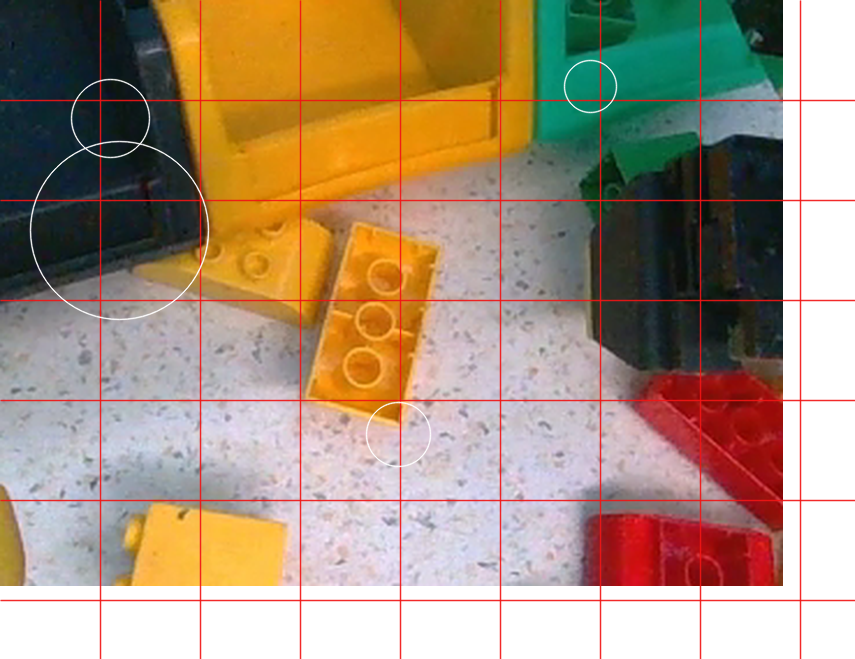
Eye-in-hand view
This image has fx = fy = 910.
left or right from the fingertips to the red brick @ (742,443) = right
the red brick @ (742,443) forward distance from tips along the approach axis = 168 mm
